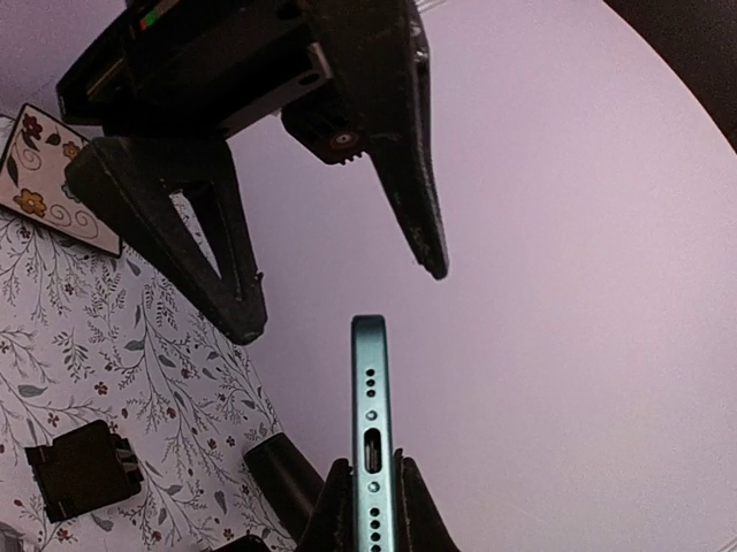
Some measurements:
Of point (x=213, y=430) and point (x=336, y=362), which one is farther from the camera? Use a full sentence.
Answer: Of point (x=336, y=362) and point (x=213, y=430), the one sitting further away is point (x=336, y=362).
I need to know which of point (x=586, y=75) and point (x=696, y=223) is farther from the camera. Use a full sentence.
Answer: Of point (x=586, y=75) and point (x=696, y=223), the more remote from the camera is point (x=586, y=75).
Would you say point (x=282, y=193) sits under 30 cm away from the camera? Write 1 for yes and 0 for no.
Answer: 0
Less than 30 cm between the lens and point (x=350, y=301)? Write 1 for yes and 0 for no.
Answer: 0
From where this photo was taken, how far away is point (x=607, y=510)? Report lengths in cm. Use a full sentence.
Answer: Point (x=607, y=510) has a depth from the camera of 47.3 cm.
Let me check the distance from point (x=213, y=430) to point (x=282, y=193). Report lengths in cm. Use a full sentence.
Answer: The actual distance between point (x=213, y=430) and point (x=282, y=193) is close to 41.9 cm.
